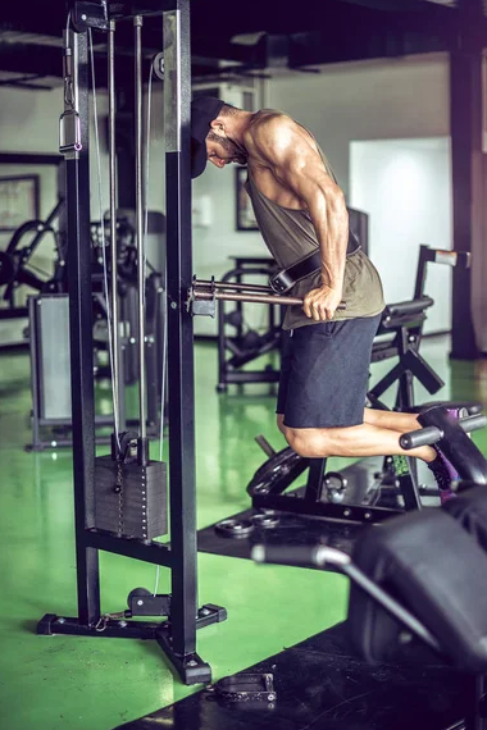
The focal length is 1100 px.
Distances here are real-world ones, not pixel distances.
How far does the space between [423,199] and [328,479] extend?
758cm

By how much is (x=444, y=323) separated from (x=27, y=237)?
4.68 metres

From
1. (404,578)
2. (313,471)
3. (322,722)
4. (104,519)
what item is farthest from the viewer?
(313,471)

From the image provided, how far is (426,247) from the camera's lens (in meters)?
5.17

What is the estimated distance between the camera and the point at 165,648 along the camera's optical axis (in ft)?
11.1

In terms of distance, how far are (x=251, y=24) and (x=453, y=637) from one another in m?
7.49

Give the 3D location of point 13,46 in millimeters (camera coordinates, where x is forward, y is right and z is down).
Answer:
(9425, -1975, -2734)

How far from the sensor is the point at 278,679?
126 inches

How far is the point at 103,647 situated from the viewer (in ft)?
11.5

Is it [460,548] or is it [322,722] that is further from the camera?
[322,722]

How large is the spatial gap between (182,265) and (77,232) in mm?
457

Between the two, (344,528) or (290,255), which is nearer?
(290,255)

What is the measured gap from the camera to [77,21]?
10.9 ft

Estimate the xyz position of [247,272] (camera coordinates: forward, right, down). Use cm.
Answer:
(839, 3, -71)

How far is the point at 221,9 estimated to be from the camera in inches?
325

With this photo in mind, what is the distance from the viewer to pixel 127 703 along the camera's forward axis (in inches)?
121

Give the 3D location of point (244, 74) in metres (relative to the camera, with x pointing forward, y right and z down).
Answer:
(11.07, 0.01, -2.93)

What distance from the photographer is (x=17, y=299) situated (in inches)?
456

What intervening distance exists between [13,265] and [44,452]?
250 centimetres

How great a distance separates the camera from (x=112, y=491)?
3481mm

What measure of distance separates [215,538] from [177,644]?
1.41 meters

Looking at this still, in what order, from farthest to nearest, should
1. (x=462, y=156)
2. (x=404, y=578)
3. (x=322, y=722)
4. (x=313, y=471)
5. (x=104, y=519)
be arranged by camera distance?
(x=462, y=156) → (x=313, y=471) → (x=104, y=519) → (x=322, y=722) → (x=404, y=578)

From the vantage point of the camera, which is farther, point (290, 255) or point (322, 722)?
point (290, 255)
